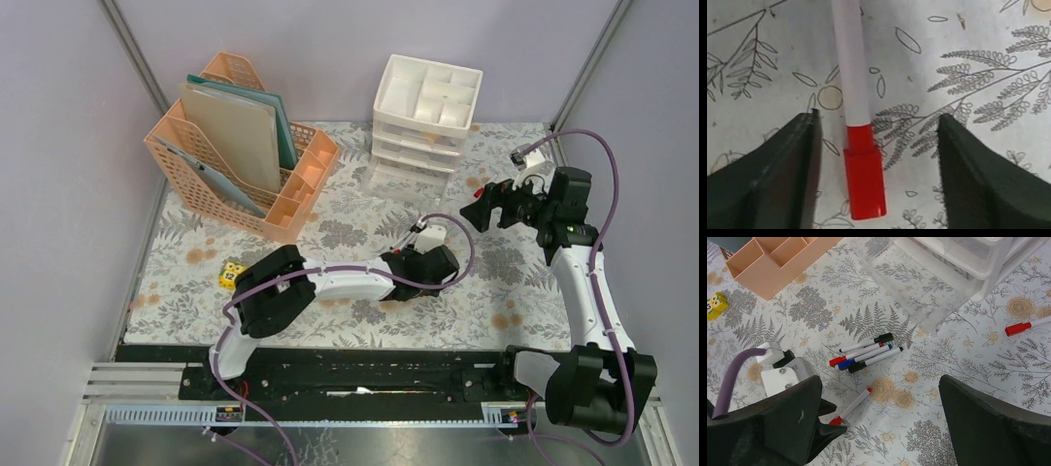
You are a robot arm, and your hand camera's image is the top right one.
The red cap at (x=864, y=181) measures 13 mm across.
The length of the red cap at (x=864, y=181) is about 33 mm.
The red cap at (x=864, y=181) has a depth from the camera of 160 mm.
